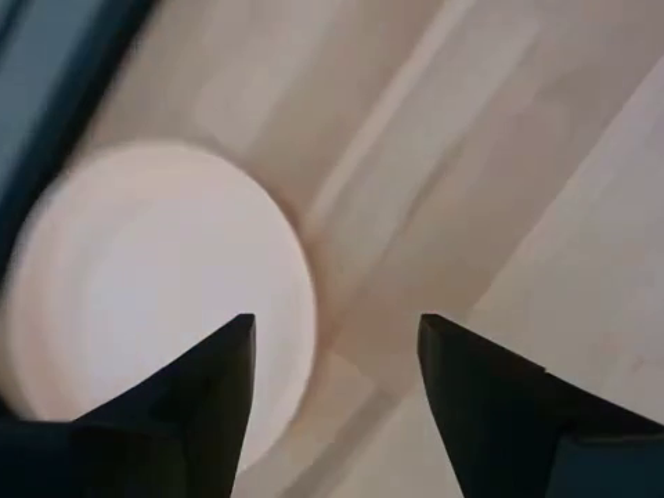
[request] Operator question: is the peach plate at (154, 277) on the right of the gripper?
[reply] no
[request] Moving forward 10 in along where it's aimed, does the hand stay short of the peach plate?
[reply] no
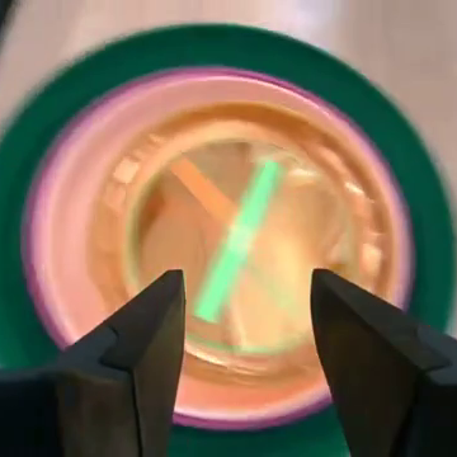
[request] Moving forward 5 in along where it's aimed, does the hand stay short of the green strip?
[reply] no
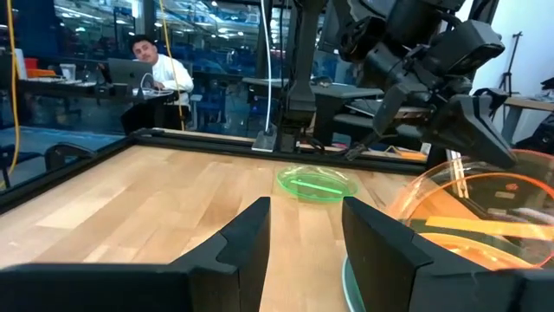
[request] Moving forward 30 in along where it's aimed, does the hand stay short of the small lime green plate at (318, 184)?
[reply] no
